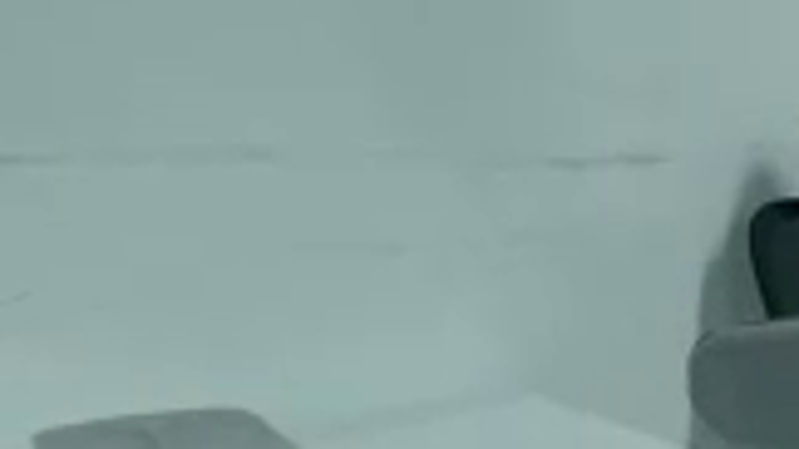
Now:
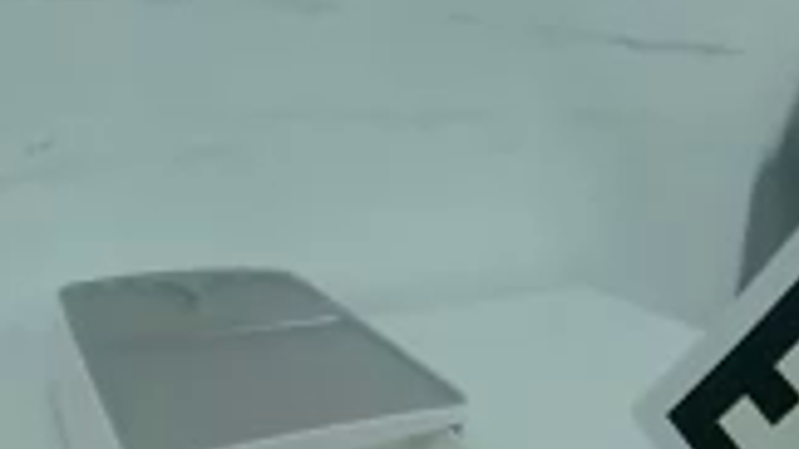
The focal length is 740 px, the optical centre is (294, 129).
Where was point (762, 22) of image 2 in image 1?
[697, 128]
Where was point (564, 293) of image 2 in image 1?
[517, 406]
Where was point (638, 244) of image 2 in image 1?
[589, 352]
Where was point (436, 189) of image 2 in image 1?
[386, 318]
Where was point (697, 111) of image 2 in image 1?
[638, 220]
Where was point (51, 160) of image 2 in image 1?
[22, 312]
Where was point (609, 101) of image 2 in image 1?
[549, 220]
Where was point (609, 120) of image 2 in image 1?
[550, 238]
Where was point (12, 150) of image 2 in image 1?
out of view
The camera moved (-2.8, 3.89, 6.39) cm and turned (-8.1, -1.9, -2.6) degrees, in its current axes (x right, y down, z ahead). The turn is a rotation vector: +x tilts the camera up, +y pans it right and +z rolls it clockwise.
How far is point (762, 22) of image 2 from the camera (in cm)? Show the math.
Same point in image 1: (697, 128)
Lens distortion: too large to triangulate
Depth by eye ≈ 105.9 cm
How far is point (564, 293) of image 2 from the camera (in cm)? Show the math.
Same point in image 1: (517, 406)
Lens distortion: too large to triangulate
Depth by eye ≈ 86.3 cm
